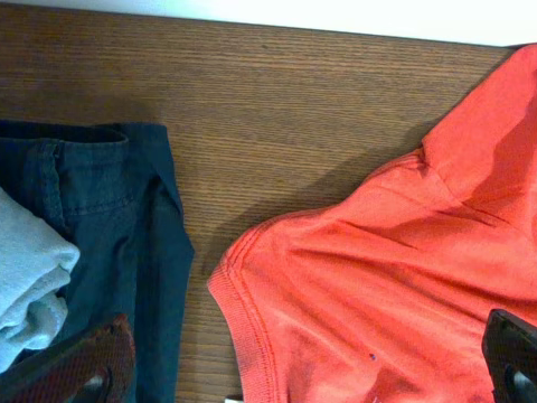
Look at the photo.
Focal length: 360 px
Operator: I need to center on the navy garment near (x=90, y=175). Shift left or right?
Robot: left
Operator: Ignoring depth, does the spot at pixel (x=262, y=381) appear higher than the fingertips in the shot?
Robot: no
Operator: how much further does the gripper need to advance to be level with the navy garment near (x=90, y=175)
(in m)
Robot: around 0.104 meters
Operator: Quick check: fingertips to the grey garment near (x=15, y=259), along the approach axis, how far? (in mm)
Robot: around 58 millimeters
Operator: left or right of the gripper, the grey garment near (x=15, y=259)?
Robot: left
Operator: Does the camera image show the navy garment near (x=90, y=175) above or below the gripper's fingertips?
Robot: above
